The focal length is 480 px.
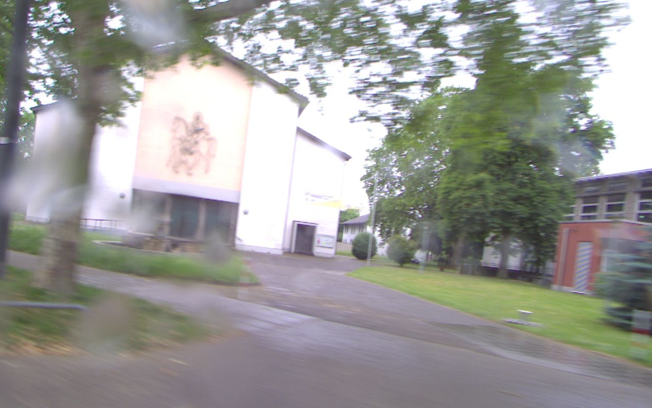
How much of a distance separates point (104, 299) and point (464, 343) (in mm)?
6381

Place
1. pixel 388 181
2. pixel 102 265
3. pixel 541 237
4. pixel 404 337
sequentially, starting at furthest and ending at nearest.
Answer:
pixel 388 181, pixel 541 237, pixel 102 265, pixel 404 337

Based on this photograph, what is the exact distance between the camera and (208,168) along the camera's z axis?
3657 centimetres

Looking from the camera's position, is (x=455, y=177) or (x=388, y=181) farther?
(x=388, y=181)

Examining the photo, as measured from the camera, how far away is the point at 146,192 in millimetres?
35896

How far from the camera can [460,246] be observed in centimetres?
5530

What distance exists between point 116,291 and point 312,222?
37251mm

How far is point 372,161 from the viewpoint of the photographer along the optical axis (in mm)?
65443

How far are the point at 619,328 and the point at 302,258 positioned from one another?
25692 mm

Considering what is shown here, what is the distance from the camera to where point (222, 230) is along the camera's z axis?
37.0 metres

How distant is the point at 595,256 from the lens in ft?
89.8

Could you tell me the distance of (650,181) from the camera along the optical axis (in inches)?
1376

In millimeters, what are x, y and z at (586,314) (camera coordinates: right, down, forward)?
(8325, 3467, 16203)

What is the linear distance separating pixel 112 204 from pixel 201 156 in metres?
7.49

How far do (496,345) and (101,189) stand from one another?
31.9 meters

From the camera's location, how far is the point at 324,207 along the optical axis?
4633 cm

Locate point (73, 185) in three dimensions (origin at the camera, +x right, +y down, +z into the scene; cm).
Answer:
(-356, -26, 645)

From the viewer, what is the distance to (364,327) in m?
9.28

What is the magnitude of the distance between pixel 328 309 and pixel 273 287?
479 centimetres

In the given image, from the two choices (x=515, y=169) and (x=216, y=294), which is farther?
(x=515, y=169)

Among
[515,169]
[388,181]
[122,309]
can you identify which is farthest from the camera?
[388,181]

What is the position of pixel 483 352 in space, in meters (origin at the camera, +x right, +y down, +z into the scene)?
(2.68, 2.45, 8.35)
